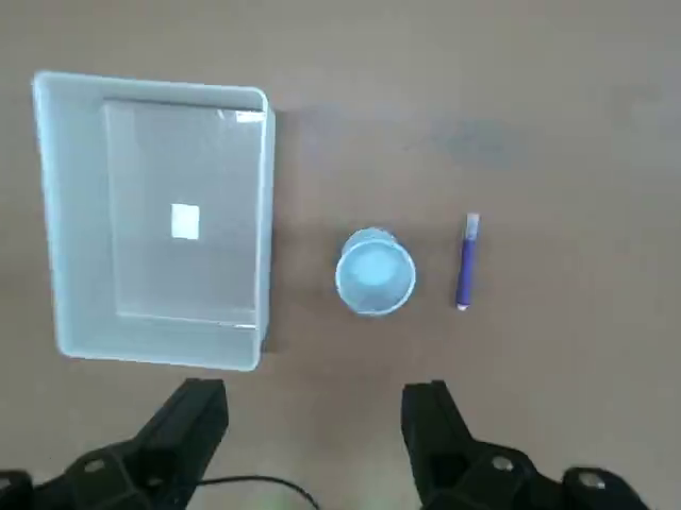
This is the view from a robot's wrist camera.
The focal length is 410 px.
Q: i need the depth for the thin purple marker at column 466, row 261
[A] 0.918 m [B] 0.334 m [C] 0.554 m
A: [C]
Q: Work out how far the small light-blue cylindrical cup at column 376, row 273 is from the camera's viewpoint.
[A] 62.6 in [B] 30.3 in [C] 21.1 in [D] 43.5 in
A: [C]
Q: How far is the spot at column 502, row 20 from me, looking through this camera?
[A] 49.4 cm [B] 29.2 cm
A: [A]
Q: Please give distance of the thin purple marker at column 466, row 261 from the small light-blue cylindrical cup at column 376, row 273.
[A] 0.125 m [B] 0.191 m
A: [A]
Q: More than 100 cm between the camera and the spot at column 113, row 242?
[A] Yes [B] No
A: [B]
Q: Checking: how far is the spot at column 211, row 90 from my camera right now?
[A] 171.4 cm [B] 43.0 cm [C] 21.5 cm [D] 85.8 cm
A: [B]
